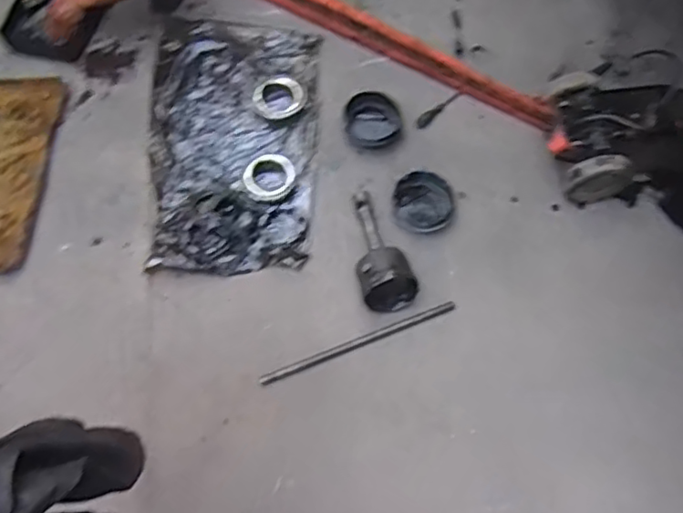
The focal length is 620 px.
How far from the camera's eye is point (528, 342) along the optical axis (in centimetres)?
151.5

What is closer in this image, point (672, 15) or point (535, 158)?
point (535, 158)

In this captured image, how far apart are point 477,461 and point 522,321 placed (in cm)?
36.0

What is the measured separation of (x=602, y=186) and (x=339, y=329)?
0.762 m

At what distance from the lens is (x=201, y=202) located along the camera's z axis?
1.614 metres

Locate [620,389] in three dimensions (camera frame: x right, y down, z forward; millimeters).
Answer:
(682, 324, 1477)

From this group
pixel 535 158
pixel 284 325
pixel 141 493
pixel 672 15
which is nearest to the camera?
pixel 141 493

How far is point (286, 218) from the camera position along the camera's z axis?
1600mm

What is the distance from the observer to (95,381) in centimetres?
145.0

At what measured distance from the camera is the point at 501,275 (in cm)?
155.5

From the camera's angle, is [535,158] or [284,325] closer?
[284,325]

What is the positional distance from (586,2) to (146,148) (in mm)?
1398

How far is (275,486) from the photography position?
1352 millimetres

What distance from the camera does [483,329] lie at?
1.506 m

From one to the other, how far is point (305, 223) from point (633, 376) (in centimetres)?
90.5

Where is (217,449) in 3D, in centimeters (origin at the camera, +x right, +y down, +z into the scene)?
(-27.2, 42.6, 138.7)

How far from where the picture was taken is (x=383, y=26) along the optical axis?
1.181 m

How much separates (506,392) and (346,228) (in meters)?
0.562

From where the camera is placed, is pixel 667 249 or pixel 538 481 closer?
pixel 538 481

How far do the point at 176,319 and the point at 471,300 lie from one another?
717mm

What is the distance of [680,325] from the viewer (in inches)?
60.73

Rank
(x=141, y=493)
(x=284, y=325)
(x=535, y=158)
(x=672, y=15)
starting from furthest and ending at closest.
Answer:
(x=672, y=15) → (x=535, y=158) → (x=284, y=325) → (x=141, y=493)

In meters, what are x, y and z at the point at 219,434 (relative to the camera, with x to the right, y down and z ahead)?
(-0.270, 0.396, 1.396)
